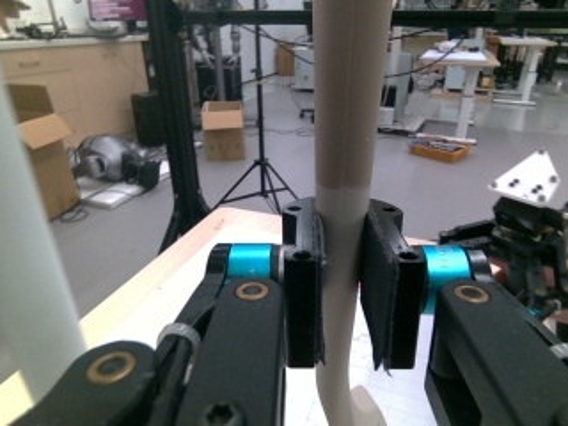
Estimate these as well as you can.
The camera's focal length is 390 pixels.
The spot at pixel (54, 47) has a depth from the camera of 2578 millimetres.
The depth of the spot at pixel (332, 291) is 102 millimetres.
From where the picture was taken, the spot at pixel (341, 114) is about 78 millimetres away.
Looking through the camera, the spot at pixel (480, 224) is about 389 millimetres away.
